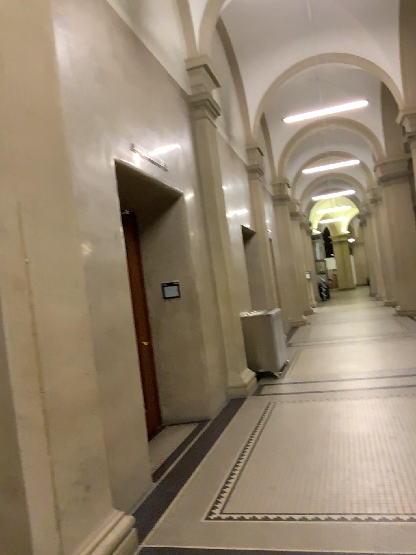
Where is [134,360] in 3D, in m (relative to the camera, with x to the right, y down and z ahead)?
(-0.55, 0.66, 3.46)

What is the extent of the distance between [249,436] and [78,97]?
11.0 feet

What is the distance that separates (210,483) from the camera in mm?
3566

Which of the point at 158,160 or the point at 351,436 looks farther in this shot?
the point at 158,160

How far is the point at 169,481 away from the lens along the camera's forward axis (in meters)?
3.71

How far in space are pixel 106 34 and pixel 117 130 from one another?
33.3 inches

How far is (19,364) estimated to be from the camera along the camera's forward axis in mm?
2312

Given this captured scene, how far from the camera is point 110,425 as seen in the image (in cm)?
321

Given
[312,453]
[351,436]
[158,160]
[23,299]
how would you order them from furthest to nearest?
[158,160]
[351,436]
[312,453]
[23,299]

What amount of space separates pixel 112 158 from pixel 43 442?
7.79ft

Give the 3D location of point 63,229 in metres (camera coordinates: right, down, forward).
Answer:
(-0.83, -0.24, 2.64)

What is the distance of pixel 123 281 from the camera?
368 cm

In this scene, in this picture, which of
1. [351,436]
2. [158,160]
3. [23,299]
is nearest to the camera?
[23,299]

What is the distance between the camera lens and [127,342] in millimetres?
3471

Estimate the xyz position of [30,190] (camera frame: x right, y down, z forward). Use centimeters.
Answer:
(-95, -43, 248)

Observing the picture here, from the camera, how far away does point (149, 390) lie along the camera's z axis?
445 cm

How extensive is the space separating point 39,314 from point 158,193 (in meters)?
2.81

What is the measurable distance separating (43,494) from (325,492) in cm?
189

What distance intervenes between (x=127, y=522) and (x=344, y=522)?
1.32 metres

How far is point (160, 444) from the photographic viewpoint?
173 inches

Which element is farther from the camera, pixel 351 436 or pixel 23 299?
pixel 351 436

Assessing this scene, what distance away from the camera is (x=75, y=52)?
3.45 metres
